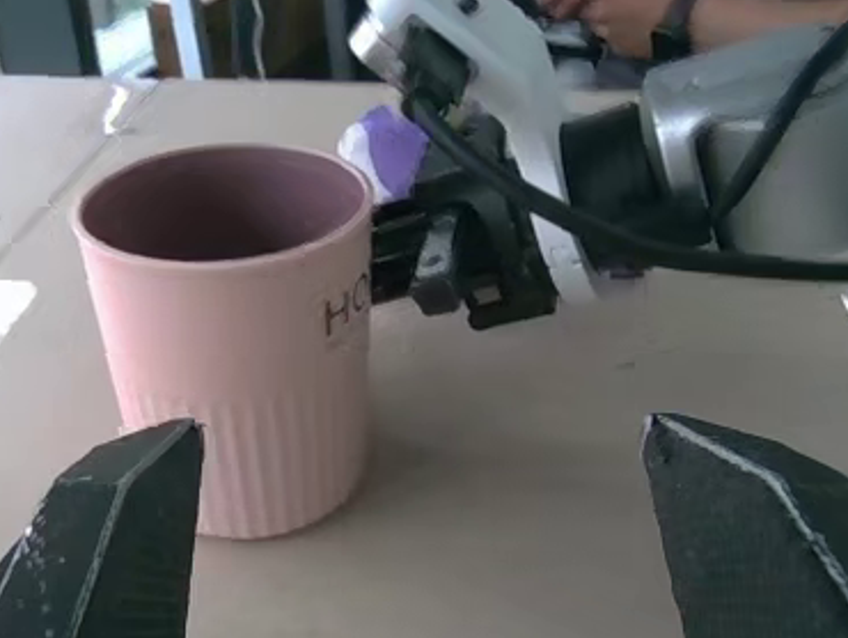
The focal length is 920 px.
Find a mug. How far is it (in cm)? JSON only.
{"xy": [232, 331], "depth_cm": 22.3}
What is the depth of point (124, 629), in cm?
7.1
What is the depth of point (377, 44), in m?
0.235
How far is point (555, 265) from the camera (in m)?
0.254
